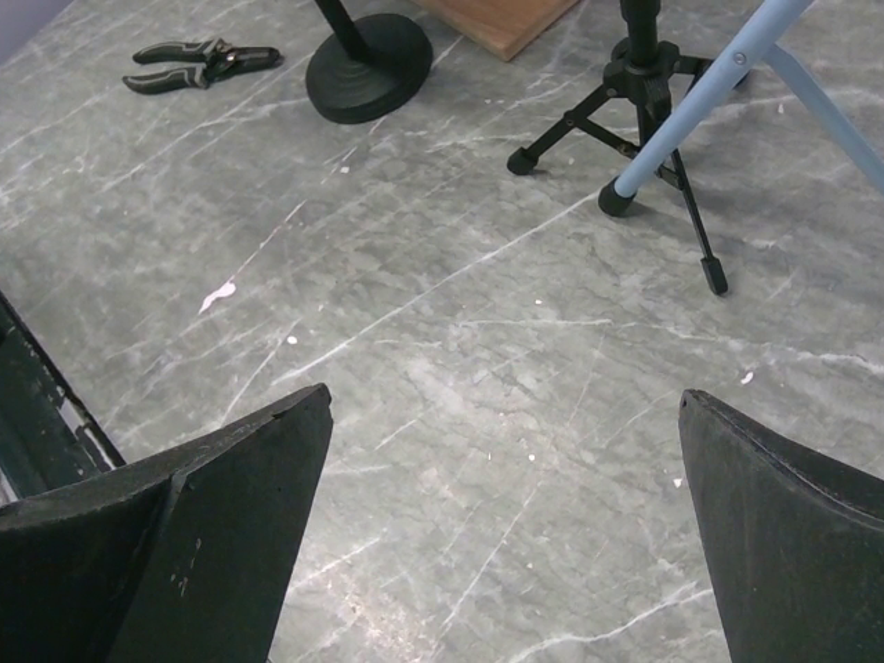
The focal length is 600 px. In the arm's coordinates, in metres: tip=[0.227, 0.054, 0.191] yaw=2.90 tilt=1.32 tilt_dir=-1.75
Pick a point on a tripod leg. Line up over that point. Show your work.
Tripod leg: at (522, 162)
Going straight down, the gripper lands at: (601, 512)
Offset right in the picture ≈ -0.038 m
Offset up in the picture ≈ 0.226 m
Picture right, in the arm's axes = (cos(yaw), sin(yaw)) = (cos(2.90), sin(2.90)) = (-0.971, 0.239)
Picture up, in the arm's axes = (-sin(yaw), cos(yaw)) = (-0.239, -0.971)
Move = offset right * picture right + offset up * picture up = -0.038 * (-0.971, 0.239) + 0.226 * (-0.239, -0.971) = (-0.017, -0.229) m
Goal = tip + move = (0.227, 0.054) + (-0.017, -0.229) = (0.210, -0.175) m
Distance to move = sqrt((-0.017)^2 + (-0.229)^2) = 0.230 m
Lined up before moving (within 0.02 m)? 0.230 >= 0.02, so no
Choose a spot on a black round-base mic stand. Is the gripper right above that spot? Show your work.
Black round-base mic stand: at (368, 69)
Going straight down, the gripper lands at: (601, 512)
Offset right in the picture ≈ -0.166 m
Offset up in the picture ≈ 0.344 m
Picture right, in the arm's axes = (cos(yaw), sin(yaw)) = (cos(2.90), sin(2.90)) = (-0.971, 0.239)
Picture up, in the arm's axes = (-sin(yaw), cos(yaw)) = (-0.239, -0.971)
Move = offset right * picture right + offset up * picture up = -0.166 * (-0.971, 0.239) + 0.344 * (-0.239, -0.971) = (0.079, -0.374) m
Goal = tip + move = (0.227, 0.054) + (0.079, -0.374) = (0.306, -0.320) m
Distance to move = sqrt(0.079^2 + (-0.374)^2) = 0.382 m
Lined up (within 0.02 m)? 0.382 >= 0.02, so no
